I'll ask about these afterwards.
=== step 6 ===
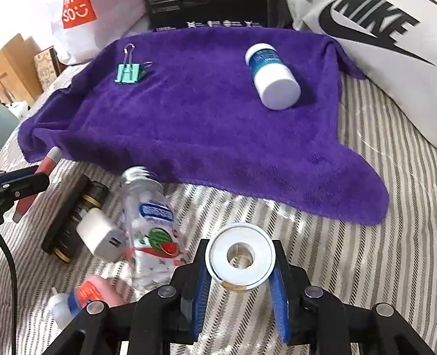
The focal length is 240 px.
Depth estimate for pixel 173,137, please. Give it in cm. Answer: 21.0 centimetres.
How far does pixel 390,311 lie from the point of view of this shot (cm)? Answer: 5.4 centimetres.
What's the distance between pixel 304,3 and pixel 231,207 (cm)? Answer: 27.1 centimetres.
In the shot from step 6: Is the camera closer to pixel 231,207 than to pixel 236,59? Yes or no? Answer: Yes.
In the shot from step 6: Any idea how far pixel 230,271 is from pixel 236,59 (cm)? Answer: 25.3 centimetres.
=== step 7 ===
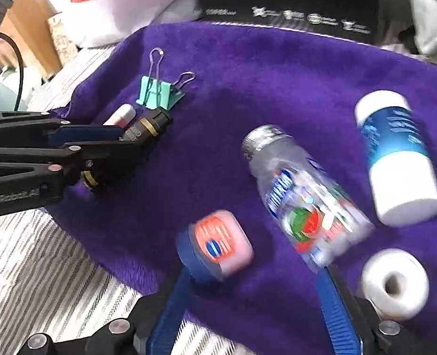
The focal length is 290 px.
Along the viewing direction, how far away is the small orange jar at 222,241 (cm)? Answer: 14.5 centimetres.
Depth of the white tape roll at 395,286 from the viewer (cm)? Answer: 10.0 centimetres.
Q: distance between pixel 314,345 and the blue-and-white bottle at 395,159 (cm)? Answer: 10.2 centimetres.
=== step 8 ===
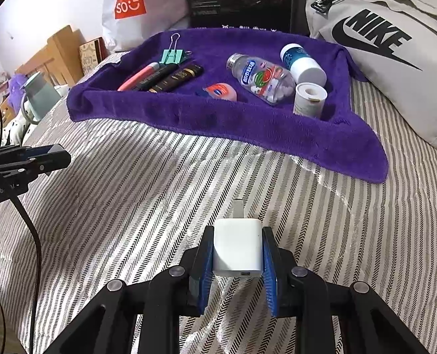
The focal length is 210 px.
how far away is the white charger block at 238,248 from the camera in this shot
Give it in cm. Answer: 9.8 centimetres.
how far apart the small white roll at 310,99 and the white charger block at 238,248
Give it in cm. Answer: 13.5 centimetres.
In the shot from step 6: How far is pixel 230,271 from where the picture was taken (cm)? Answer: 9.1 centimetres.
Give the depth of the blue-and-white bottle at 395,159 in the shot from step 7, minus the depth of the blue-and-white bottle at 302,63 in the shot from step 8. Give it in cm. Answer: -5.8 centimetres.
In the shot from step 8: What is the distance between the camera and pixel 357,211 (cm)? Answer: 12.9 centimetres.
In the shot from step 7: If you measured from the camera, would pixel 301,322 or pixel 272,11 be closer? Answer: Pixel 301,322.
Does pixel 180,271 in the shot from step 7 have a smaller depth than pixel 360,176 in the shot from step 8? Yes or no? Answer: Yes.
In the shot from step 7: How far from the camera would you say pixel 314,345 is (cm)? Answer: 11.8 centimetres.
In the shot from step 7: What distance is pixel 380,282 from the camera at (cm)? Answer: 10.2 centimetres.
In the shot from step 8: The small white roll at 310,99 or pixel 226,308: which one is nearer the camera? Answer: Pixel 226,308.
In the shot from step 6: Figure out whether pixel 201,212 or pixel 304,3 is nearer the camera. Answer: Pixel 201,212.
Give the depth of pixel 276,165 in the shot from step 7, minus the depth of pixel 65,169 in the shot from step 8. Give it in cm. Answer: -5.9 centimetres.
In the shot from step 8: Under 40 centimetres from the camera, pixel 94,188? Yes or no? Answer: Yes.
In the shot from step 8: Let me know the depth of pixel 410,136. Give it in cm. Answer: 16.0 centimetres.
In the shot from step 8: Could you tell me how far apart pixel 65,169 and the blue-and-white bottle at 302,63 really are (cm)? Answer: 30.2 centimetres.
